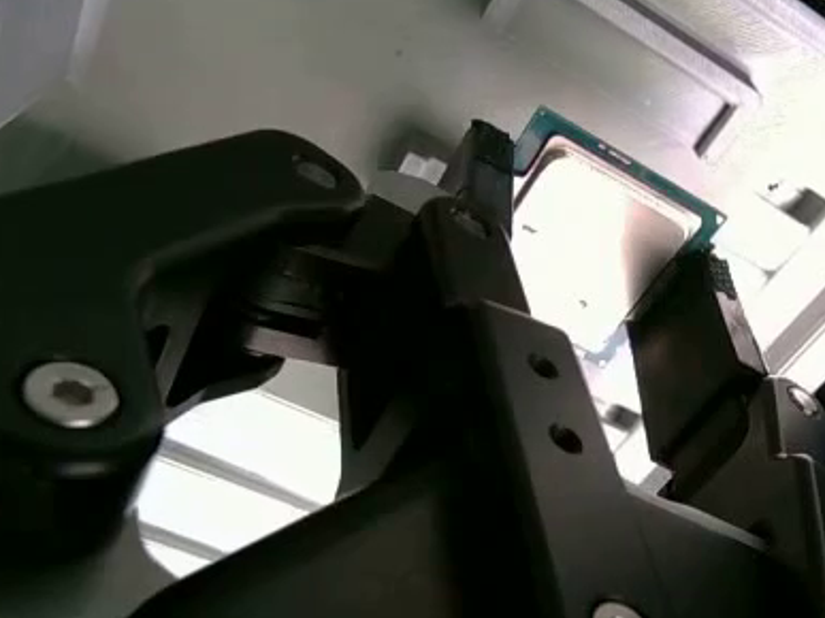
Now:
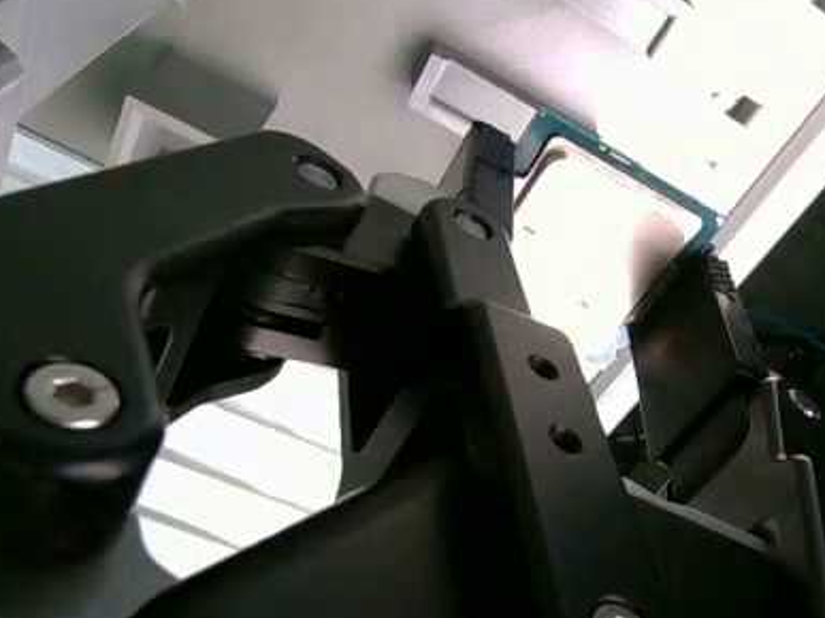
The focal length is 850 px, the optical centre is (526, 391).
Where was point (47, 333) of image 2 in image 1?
on the gripper
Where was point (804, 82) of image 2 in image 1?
out of view
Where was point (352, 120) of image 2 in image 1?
hidden
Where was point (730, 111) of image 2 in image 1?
[793, 211]
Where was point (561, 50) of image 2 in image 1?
hidden
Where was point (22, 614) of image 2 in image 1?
on the gripper
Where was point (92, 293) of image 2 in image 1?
on the gripper
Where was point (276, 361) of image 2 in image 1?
on the gripper
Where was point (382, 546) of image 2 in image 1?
on the gripper
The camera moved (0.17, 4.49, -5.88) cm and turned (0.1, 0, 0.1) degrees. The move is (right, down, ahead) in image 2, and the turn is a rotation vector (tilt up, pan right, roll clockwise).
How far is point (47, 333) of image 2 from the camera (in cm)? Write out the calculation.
In image 1: it moves with the camera, so can't triangulate
Depth by eye ≈ 6.8 cm
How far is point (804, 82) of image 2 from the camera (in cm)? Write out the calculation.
In image 1: out of view, so can't triangulate
Depth by eye ≈ 26.3 cm
